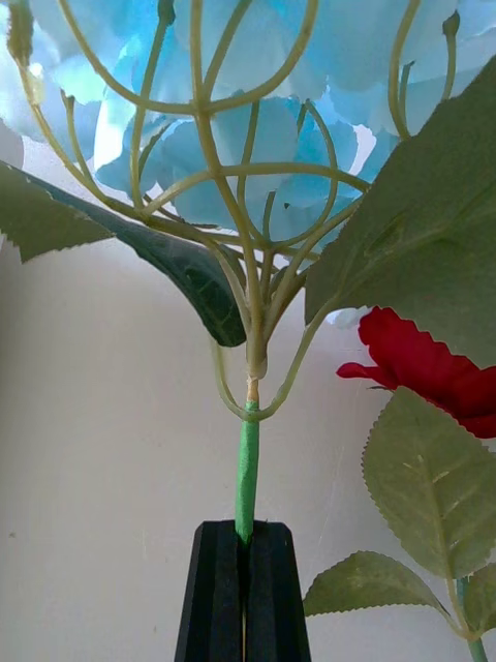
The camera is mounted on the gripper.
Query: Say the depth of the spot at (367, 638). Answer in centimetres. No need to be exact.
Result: Maybe 18 cm.
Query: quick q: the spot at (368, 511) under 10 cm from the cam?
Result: no
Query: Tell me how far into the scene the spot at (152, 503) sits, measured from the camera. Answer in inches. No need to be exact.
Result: Looks like 7 in.
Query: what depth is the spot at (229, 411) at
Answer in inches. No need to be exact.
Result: It's about 8 in away.
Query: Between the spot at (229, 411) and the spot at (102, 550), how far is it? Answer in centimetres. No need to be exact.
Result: Straight line: 9 cm.
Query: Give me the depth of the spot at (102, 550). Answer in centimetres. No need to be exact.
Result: 19 cm, roughly.
